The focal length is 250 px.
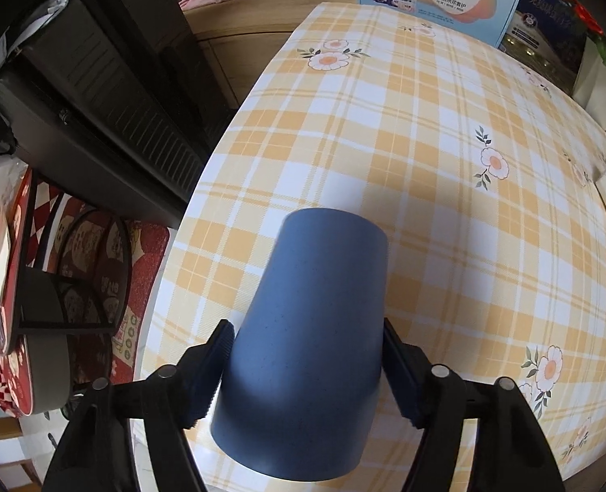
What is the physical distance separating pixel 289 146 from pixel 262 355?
140mm

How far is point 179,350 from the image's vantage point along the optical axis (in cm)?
14.1

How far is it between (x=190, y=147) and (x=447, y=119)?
17.42 inches

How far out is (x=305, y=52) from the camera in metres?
0.199

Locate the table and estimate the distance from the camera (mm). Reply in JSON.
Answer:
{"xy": [447, 197], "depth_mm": 148}

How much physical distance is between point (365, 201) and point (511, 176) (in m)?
0.136

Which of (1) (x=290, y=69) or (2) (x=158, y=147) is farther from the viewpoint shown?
(2) (x=158, y=147)

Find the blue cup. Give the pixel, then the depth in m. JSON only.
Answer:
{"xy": [305, 344], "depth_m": 0.078}

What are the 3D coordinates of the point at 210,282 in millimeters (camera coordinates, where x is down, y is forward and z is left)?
(22, 149, 58)

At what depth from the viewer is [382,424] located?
11.7 centimetres

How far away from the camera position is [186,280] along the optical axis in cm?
15.2

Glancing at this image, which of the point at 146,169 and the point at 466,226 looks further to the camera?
the point at 146,169

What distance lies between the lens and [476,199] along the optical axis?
0.145m

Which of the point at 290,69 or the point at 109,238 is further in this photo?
the point at 109,238

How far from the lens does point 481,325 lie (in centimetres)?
12.5

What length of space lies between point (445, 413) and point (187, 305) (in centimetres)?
15.2

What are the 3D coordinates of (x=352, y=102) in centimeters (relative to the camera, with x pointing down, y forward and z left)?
(-11.6, 17.4, -4.0)

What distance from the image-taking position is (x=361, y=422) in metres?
0.071

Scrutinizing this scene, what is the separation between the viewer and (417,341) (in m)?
0.129
